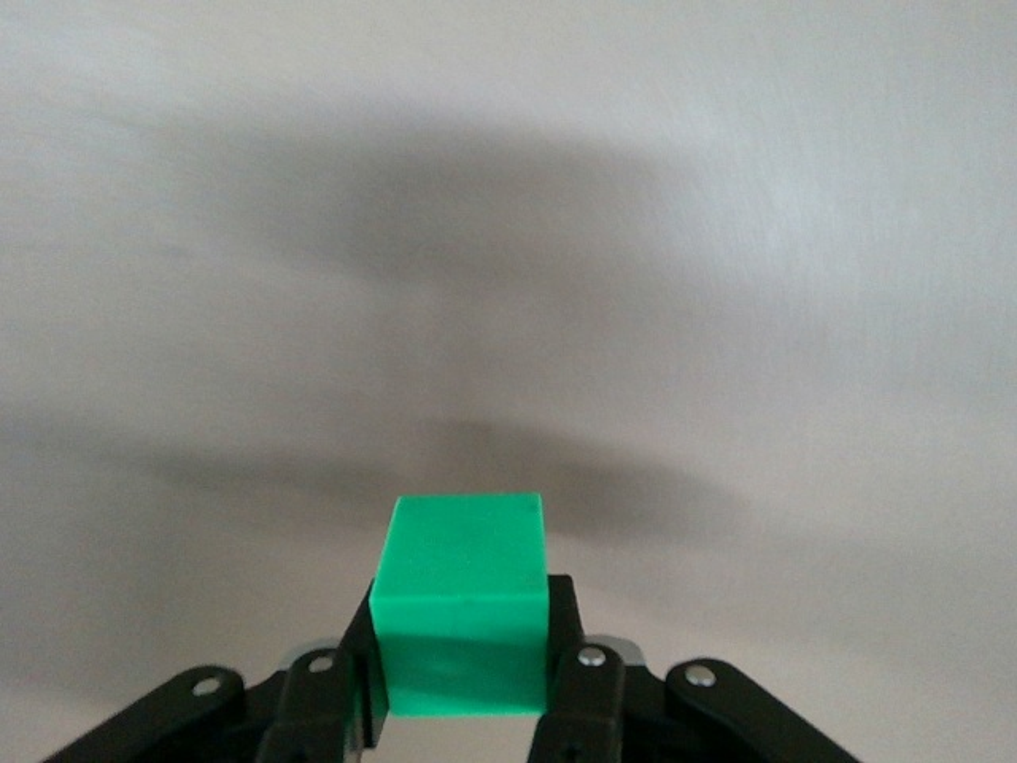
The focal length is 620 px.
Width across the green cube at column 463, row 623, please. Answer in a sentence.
The width of the green cube at column 463, row 623 is 36 mm.
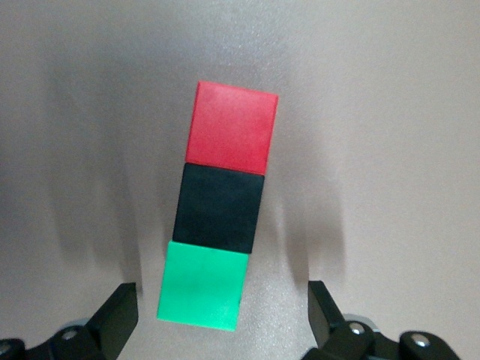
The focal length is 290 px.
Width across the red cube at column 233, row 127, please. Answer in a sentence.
The width of the red cube at column 233, row 127 is 32 mm.
